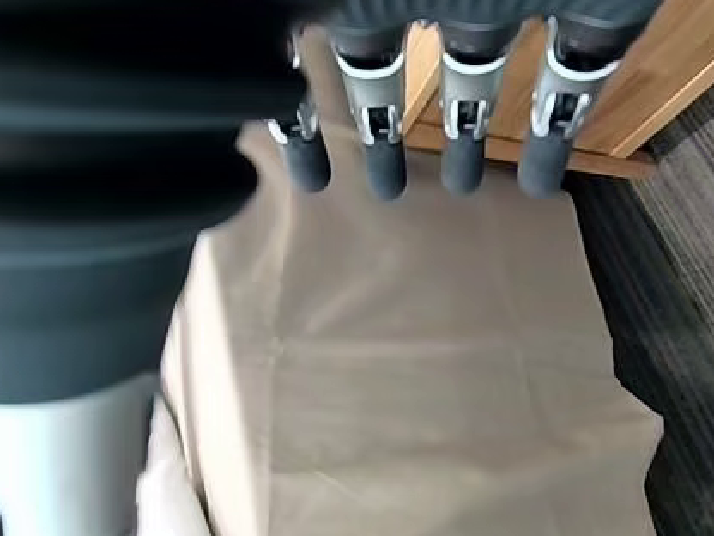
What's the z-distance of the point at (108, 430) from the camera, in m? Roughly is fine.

0.09 m

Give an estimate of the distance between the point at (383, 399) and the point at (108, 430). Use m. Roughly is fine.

0.38 m

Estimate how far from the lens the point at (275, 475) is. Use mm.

410 mm

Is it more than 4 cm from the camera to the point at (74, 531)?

Yes

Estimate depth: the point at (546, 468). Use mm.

465 mm

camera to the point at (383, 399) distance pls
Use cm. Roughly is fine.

46 cm

